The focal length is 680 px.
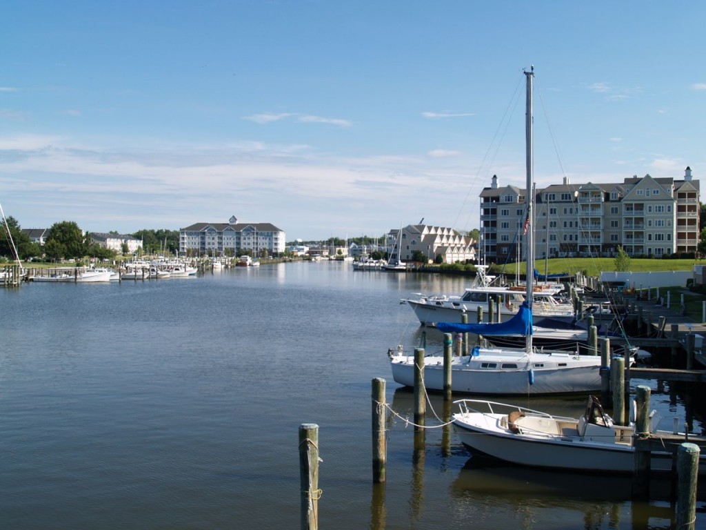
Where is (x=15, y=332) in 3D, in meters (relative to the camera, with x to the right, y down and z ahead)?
(-24.76, 4.98, 50.03)

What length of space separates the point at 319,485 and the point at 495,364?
1194 cm

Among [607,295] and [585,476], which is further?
[607,295]

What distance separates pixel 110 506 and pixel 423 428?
11.1 metres

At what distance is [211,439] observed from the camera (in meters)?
24.3

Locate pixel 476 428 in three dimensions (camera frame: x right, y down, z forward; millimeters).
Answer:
(3856, 5102, 21250)

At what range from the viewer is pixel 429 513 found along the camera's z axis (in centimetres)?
1848

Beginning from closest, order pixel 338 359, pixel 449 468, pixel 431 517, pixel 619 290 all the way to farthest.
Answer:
pixel 431 517 → pixel 449 468 → pixel 338 359 → pixel 619 290

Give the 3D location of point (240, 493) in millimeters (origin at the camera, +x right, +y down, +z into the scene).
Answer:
(-3226, 6540, 19516)

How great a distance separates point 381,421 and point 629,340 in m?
17.7

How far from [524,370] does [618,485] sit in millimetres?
9367

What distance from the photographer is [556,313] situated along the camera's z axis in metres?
49.8

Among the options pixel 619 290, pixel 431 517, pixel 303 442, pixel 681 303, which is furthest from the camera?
pixel 619 290

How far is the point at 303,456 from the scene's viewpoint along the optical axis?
49.6 feet

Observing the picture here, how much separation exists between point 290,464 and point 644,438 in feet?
34.8

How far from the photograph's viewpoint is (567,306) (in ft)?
169

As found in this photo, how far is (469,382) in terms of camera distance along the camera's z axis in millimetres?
29375

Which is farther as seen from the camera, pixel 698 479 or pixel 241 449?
pixel 241 449

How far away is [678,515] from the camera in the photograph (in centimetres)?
1478

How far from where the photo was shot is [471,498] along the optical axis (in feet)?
63.6

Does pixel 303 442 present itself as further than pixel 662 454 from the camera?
No

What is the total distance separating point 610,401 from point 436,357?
814 cm

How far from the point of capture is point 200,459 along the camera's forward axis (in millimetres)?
22234
